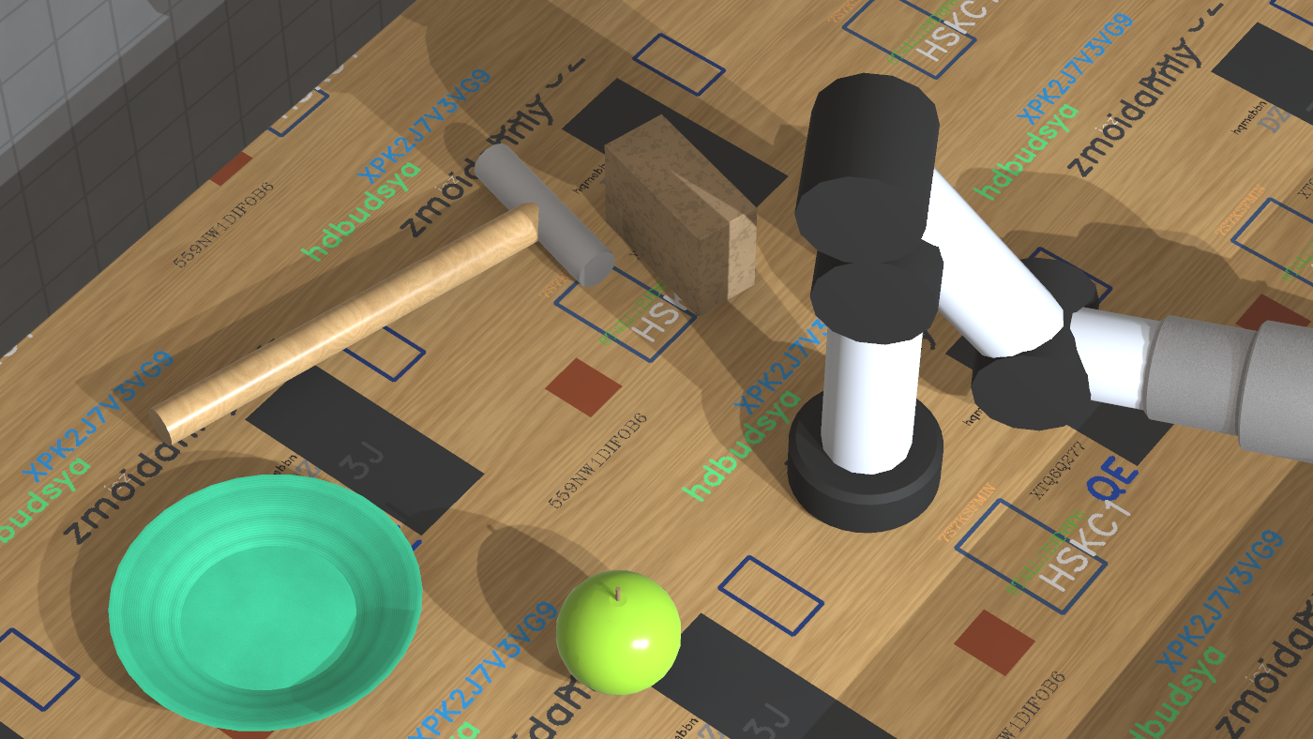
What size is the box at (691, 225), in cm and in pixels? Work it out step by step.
Actual size ~ 12.1 cm
Opposite edges: (610, 142), (750, 286)
Size in the image = sqrt((750 - 610)**2 + (286 - 142)**2) = 201 px
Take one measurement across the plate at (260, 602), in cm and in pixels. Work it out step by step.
Actual size ~ 17.2 cm
Opposite edges: (110, 624), (420, 580)
Size in the image = sqrt((420 - 110)**2 + (624 - 580)**2) = 313 px
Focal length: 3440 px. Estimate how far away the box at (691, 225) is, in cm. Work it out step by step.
Depth = focal length * actual size / size in the image = 3440 * 12.1 / 201 = 207.1 cm
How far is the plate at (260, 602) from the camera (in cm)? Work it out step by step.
Depth = focal length * actual size / size in the image = 3440 * 17.2 / 313 = 189.0 cm
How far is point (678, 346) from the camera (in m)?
2.05
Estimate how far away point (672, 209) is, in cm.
202.2
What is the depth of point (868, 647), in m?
1.91
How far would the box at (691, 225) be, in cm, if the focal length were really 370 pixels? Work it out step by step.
Depth = focal length * actual size / size in the image = 370 * 12.1 / 201 = 22.3 cm
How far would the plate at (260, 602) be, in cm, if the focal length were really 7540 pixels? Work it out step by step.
Depth = focal length * actual size / size in the image = 7540 * 17.2 / 313 = 414.3 cm
